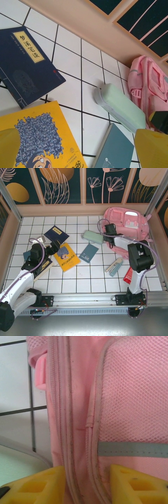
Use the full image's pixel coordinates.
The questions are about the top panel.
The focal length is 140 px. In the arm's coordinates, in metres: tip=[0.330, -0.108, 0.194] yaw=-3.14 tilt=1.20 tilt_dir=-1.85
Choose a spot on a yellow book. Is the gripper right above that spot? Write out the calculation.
Yellow book: pixel (34, 133)
Going straight down, the gripper lands at: (10, 162)
Offset right in the image ≈ 0.028 m
Offset up in the image ≈ 0.050 m
Image right, in the arm's axes = (cos(yaw), sin(yaw)) = (cos(-3.14), sin(-3.14)) = (-1.000, -0.002)
Image up, in the arm's axes = (-sin(yaw), cos(yaw)) = (0.002, -1.000)
Move = offset right × image right + offset up × image up = 0.028 × (-1.000, -0.002) + 0.050 × (0.002, -1.000) = (-0.028, -0.050) m
Target = tip + move = (0.330, -0.108) + (-0.028, -0.050) = (0.302, -0.158) m
Distance to move = √((-0.028)² + (-0.050)²) = 0.057 m
Lined up (within 0.02 m)? 0.057 ≥ 0.02, so no
